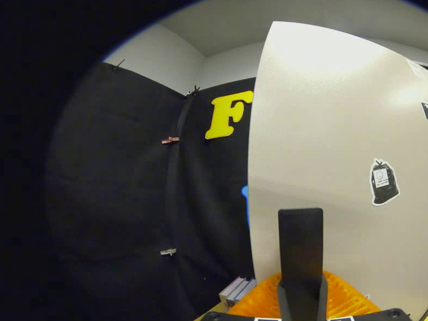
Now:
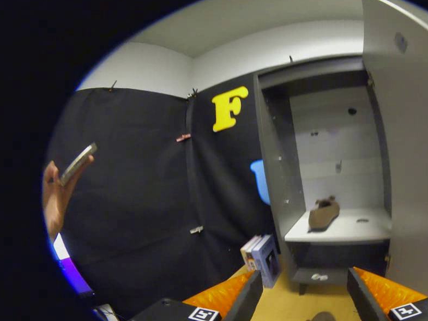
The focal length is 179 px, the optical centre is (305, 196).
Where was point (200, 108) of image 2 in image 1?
[196, 110]
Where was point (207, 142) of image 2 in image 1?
[196, 150]
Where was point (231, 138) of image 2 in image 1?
[224, 150]
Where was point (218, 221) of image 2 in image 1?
[194, 246]
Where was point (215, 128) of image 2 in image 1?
[208, 135]
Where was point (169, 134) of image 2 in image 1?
[156, 133]
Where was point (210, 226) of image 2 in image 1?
[184, 251]
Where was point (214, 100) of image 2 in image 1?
[214, 101]
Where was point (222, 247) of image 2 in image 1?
[197, 275]
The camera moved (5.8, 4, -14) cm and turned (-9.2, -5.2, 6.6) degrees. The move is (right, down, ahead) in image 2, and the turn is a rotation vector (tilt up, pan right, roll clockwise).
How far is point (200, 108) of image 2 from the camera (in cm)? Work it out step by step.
Match in image 1: (196, 110)
Lens distortion: too large to triangulate
Depth by eye ≈ 91.6 cm
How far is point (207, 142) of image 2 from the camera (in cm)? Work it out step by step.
Match in image 1: (196, 150)
Lens distortion: too large to triangulate
Depth by eye ≈ 94.4 cm
